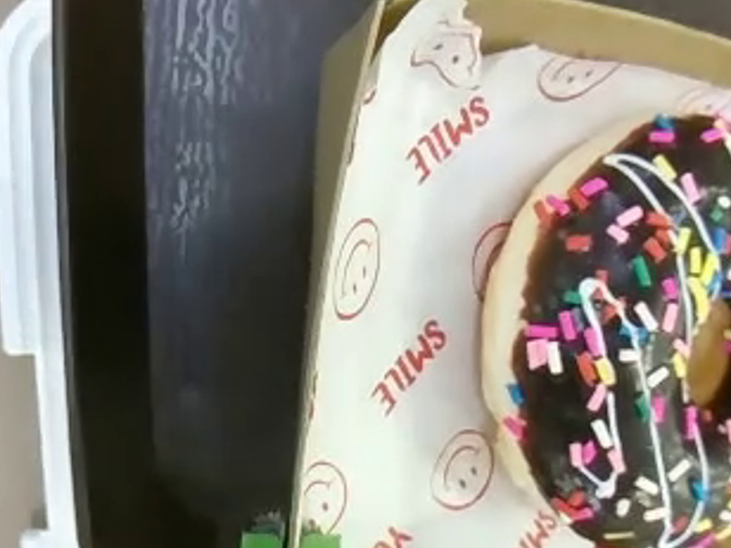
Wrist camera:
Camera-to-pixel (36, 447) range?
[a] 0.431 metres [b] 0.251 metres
a
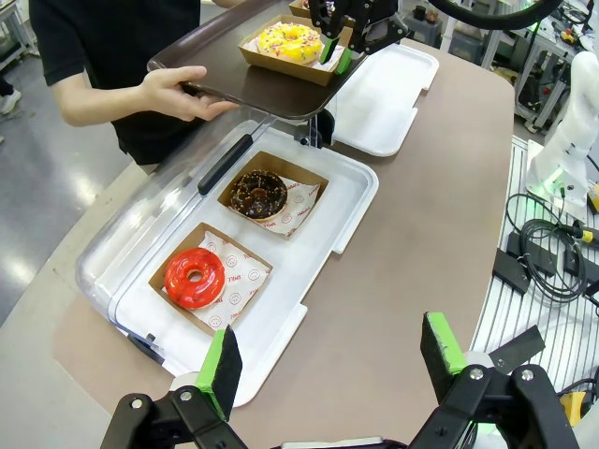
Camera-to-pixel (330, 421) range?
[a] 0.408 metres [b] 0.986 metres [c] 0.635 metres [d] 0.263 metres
a
